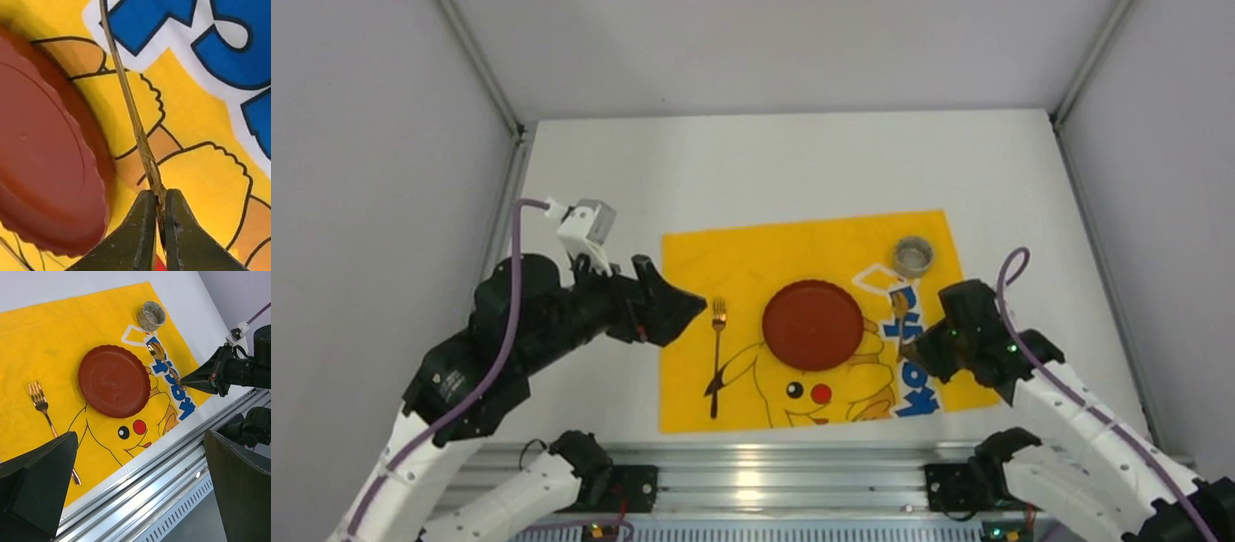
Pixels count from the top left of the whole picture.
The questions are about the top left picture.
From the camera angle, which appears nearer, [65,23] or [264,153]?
[264,153]

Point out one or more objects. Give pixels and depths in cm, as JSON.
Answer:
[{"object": "thin gold spoon", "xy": [119, 61], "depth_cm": 19.4}, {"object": "plate", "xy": [8, 149], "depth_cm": 30.6}]

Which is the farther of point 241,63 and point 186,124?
point 186,124

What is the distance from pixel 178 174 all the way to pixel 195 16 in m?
0.086

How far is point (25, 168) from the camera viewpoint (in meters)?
0.306

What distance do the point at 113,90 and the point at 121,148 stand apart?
3.5 cm

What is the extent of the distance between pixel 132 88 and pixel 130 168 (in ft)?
0.172

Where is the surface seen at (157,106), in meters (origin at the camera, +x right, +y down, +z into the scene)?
(0.011, -0.014, 0.202)

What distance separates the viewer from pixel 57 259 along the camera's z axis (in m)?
0.361

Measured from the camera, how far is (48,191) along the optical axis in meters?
0.303

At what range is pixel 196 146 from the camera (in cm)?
20.1

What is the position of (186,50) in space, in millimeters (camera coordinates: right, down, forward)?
(22, -36, 175)

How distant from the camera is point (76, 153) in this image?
0.846 ft

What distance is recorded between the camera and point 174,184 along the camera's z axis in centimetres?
22.5

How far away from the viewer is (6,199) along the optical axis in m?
0.338

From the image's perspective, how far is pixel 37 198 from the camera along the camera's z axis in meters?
0.319

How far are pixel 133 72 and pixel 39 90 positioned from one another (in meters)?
0.073
